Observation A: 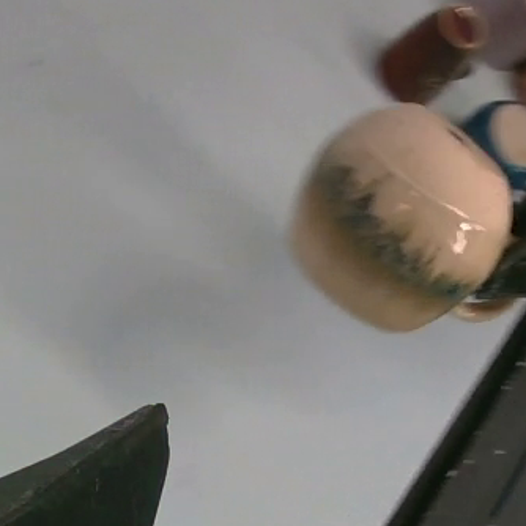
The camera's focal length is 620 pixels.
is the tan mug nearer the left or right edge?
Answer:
Right
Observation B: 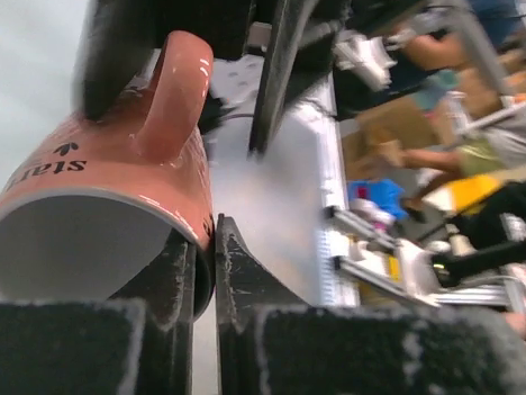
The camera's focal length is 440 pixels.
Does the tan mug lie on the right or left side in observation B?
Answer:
Left
